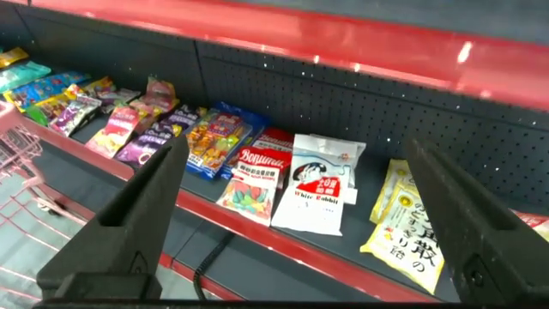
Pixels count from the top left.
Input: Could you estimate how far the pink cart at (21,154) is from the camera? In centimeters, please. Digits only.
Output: 55.0
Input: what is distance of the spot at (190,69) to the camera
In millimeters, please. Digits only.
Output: 798
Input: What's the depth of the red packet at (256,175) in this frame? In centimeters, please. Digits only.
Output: 61.2
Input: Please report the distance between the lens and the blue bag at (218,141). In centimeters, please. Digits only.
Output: 70.1
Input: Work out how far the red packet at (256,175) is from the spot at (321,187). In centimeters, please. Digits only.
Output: 14.1
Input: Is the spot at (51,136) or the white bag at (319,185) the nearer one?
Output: white bag at (319,185)
